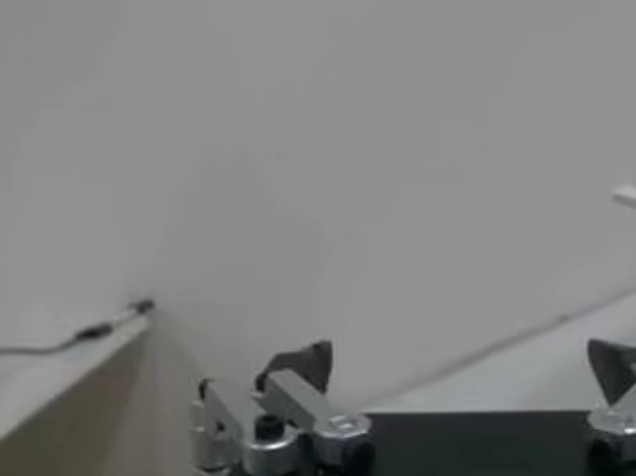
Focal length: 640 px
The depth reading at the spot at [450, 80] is 25.0 in.
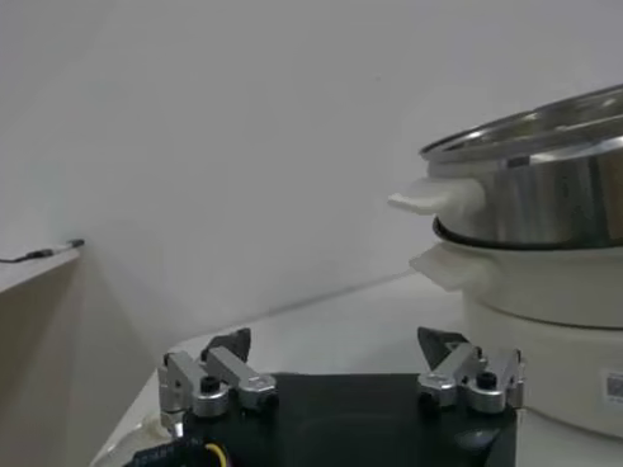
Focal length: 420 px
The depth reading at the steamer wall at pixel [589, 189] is 9.1 in.
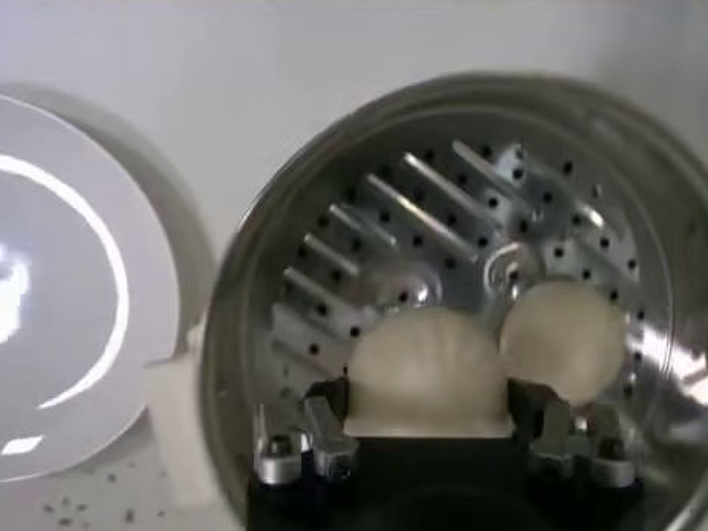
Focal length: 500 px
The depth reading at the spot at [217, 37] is 16.8 in.
